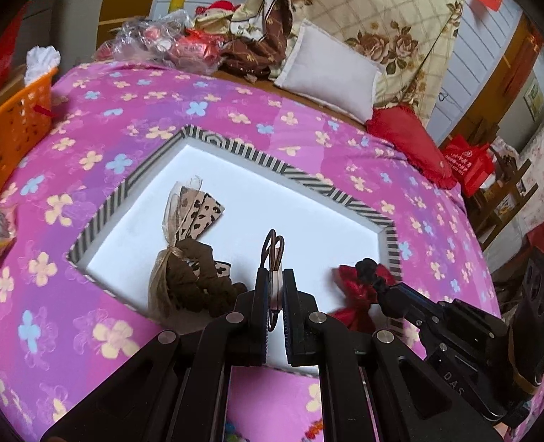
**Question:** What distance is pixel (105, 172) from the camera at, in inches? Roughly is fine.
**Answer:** 9

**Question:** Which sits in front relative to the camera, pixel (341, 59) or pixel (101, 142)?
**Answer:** pixel (101, 142)

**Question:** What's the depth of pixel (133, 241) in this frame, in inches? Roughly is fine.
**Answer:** 7

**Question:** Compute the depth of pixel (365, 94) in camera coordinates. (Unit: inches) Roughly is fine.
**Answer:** 29

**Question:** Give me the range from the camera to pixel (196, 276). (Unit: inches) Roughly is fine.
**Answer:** 7

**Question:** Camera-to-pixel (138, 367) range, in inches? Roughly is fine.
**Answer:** 2

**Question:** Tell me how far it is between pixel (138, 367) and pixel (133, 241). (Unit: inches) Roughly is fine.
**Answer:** 7

